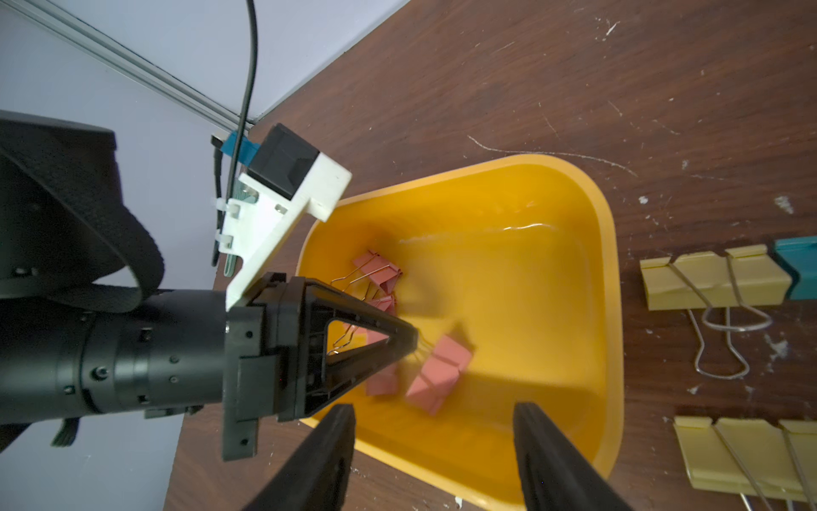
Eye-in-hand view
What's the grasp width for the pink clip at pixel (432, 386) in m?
~0.027 m
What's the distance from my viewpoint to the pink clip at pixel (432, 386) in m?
~0.219 m
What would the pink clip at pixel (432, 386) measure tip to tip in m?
~0.057 m
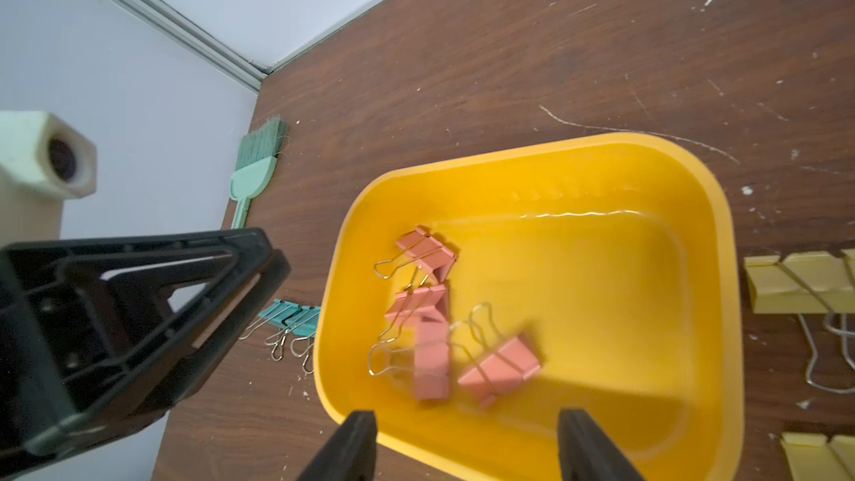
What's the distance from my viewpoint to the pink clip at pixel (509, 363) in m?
~0.223 m
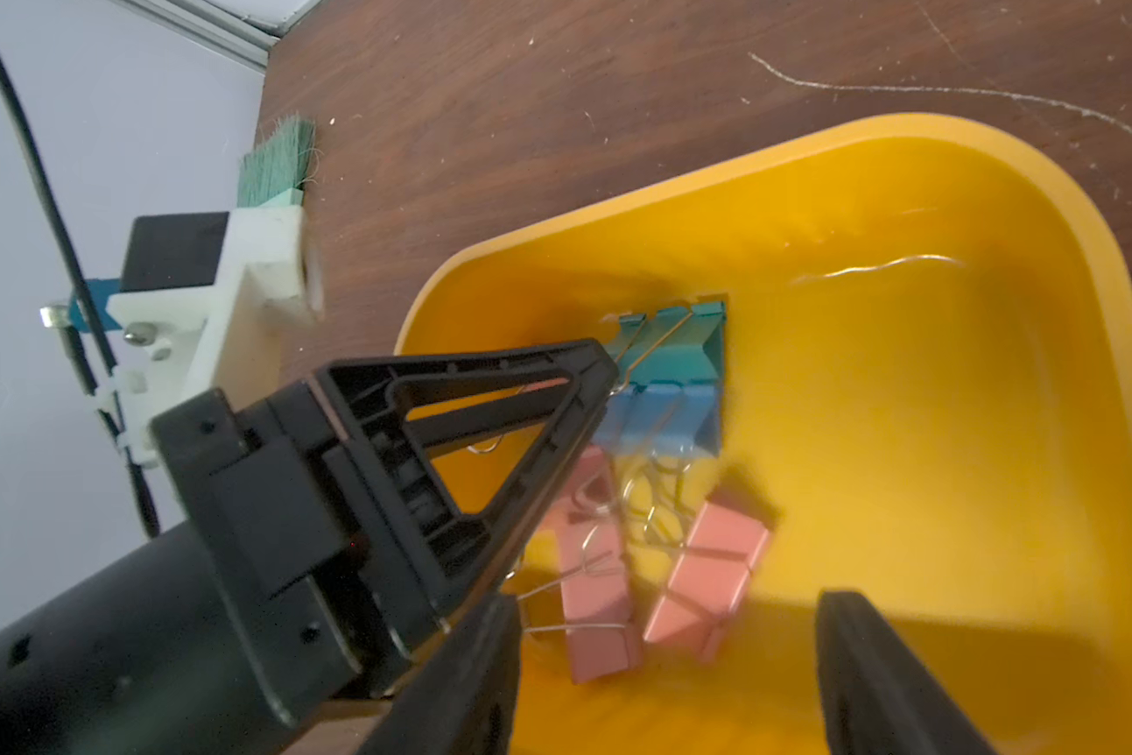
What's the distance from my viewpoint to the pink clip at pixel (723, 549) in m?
~0.201 m
